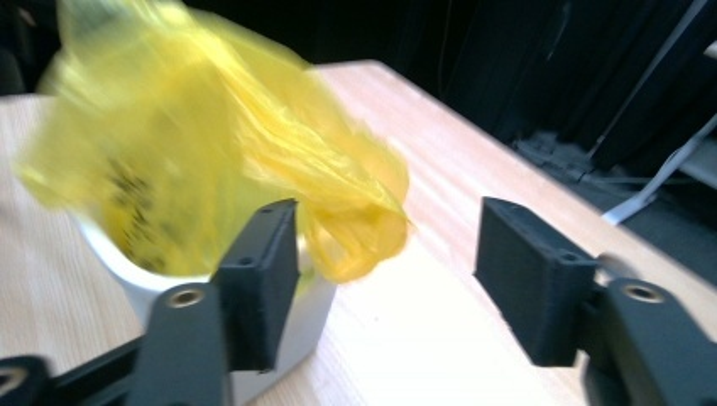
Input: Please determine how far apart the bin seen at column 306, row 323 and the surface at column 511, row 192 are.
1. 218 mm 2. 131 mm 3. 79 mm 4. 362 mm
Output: 4
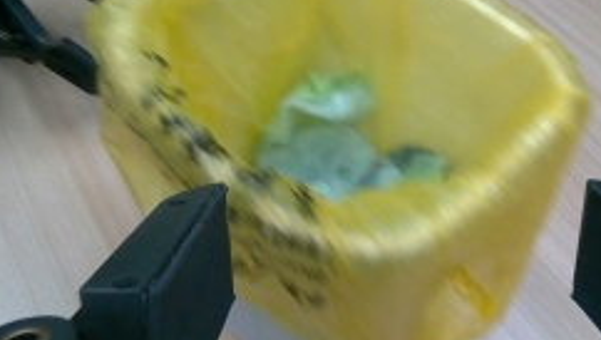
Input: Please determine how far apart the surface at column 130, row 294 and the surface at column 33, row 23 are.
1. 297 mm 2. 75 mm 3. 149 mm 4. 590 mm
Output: 1
